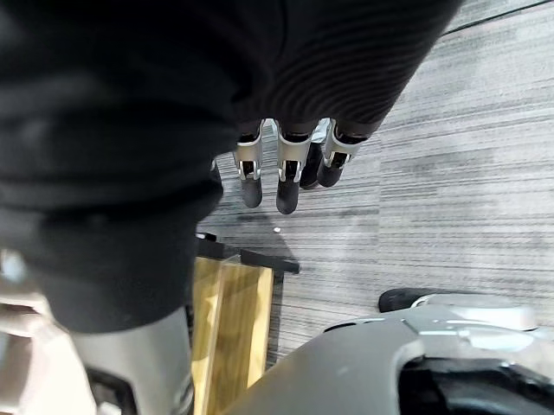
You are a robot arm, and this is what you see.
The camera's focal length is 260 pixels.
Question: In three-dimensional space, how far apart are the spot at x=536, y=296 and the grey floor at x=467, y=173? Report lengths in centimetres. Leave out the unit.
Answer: 23.9

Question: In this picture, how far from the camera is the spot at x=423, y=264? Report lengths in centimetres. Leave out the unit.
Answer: 50.8

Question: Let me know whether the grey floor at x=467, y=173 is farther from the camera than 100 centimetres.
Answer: no

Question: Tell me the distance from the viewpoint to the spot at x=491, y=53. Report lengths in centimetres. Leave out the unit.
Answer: 53.2

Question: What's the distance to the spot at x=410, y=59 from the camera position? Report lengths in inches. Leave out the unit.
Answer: 2.5

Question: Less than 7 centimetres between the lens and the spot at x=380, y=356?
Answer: no

